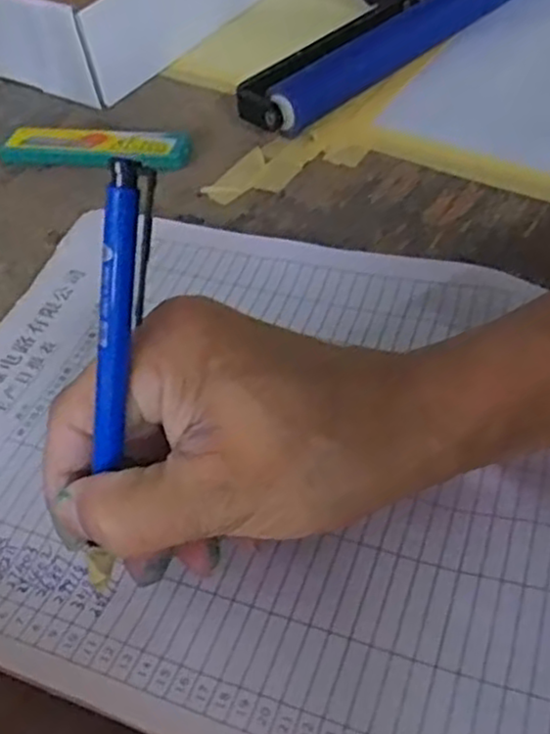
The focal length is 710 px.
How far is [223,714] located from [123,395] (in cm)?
9.6

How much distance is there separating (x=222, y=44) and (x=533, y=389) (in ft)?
1.270

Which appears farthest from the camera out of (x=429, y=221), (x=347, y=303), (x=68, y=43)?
(x=68, y=43)

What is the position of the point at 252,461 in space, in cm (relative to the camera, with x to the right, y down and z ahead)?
(-0.6, 2.6, 19.1)

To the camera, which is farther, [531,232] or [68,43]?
[68,43]

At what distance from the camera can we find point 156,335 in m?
0.199

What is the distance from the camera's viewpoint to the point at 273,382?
0.640 feet

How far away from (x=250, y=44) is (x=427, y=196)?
20.4 centimetres

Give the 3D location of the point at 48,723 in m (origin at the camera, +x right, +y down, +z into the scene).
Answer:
(-0.067, 0.106, 0.204)

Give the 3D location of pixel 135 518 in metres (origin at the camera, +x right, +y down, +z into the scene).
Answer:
(-0.037, 0.040, 0.187)

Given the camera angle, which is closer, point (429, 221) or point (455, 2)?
point (429, 221)

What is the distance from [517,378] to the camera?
208mm

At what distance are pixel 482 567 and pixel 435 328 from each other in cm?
11.0

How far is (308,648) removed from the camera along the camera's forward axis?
8.35 inches

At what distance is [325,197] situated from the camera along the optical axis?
0.372 metres

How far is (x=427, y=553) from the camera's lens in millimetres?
231

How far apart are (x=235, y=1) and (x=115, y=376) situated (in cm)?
41.8

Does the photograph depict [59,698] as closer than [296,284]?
Yes

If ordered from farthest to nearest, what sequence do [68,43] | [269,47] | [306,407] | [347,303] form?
[269,47] → [68,43] → [347,303] → [306,407]

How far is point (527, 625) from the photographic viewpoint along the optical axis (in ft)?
0.682

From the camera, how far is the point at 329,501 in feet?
0.644

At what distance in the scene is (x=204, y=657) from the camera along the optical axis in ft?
0.698

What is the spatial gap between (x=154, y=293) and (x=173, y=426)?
0.143 meters
